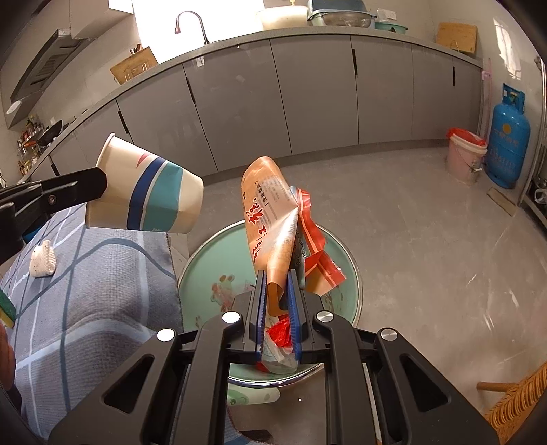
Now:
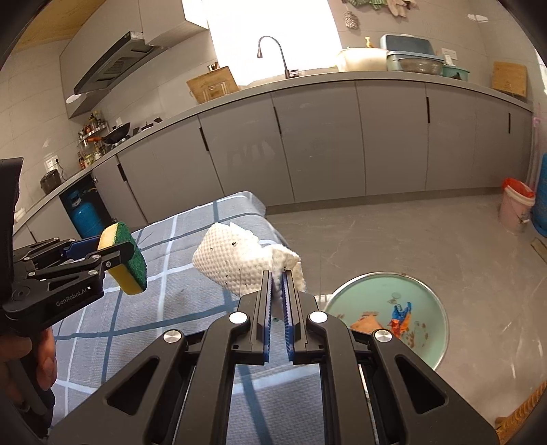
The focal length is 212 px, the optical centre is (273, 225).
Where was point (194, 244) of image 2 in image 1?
[77, 217]
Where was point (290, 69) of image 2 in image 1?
[210, 41]
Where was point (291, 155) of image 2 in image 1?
[208, 123]
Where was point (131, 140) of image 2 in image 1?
[60, 137]
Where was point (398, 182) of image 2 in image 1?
[326, 138]
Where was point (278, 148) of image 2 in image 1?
[194, 118]
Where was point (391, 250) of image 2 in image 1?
[321, 207]
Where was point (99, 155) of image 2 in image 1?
[36, 159]
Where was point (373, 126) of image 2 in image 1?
[291, 83]
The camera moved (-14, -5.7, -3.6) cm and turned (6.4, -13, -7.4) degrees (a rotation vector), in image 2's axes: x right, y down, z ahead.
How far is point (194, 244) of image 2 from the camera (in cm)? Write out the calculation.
Same point in image 1: (77, 217)
Lens distortion: too large to triangulate
Depth by eye ≈ 36.8 cm
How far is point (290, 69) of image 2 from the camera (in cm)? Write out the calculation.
Same point in image 1: (210, 41)
Lens distortion: too large to triangulate
Depth by eye ≈ 118.4 cm
